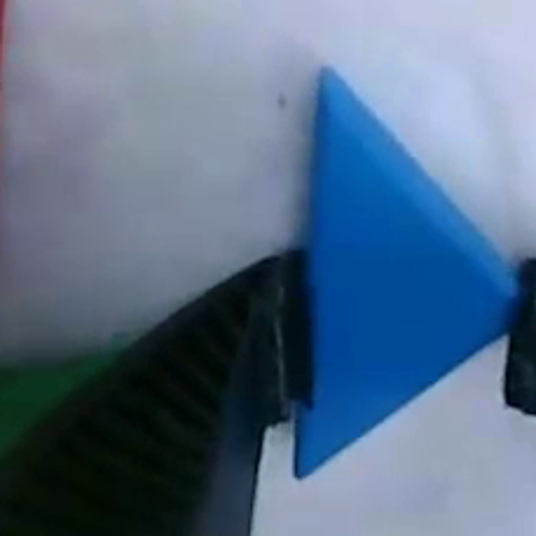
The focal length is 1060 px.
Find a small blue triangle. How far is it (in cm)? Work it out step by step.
Location: (408, 284)
Edge pixels: (308, 273), (516, 285)
Apparent size = sqrt((516 - 308)^2 + (285 - 273)^2) = 208 px
Real size: about 2.1 cm
Depth = focal length * real size / apparent size = 1060 * 2.1 / 208 = 10.7 cm
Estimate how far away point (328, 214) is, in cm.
10.6
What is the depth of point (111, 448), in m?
0.09
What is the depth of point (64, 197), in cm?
11.0
